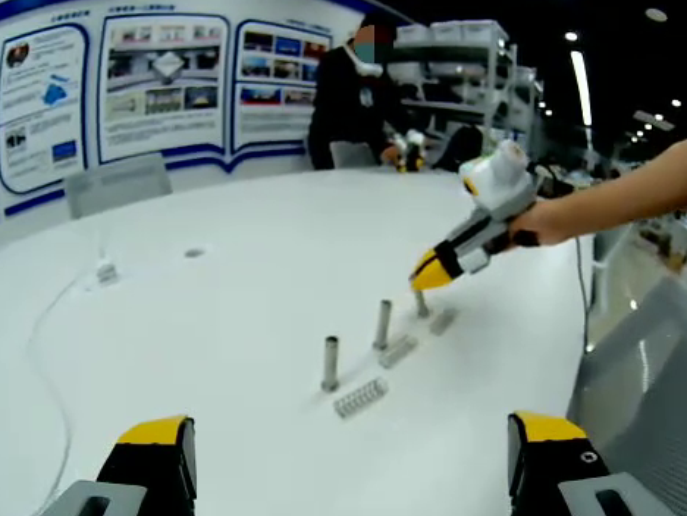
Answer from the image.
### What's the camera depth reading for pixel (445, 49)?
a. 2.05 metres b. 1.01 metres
a. 2.05 metres

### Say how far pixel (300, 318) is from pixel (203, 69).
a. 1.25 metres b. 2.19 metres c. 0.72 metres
b. 2.19 metres

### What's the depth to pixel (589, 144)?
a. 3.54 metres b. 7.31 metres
a. 3.54 metres

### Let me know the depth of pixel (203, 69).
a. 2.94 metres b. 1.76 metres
b. 1.76 metres

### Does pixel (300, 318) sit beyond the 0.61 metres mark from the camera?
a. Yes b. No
b. No

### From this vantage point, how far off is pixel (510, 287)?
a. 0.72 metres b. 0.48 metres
b. 0.48 metres

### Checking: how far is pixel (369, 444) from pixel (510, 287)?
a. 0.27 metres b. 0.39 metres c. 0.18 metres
b. 0.39 metres

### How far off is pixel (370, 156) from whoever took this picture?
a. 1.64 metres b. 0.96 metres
a. 1.64 metres

